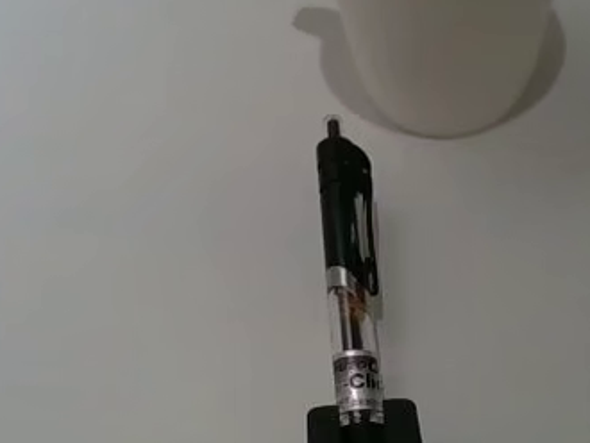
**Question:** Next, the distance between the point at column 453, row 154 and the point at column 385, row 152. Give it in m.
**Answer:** 0.024 m

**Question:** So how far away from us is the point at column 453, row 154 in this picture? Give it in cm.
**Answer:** 24.1 cm

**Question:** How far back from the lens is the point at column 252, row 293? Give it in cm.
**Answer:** 23.0 cm

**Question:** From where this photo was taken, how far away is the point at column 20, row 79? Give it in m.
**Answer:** 0.304 m

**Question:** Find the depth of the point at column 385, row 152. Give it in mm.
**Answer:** 248 mm

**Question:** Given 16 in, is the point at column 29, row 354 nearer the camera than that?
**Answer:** yes

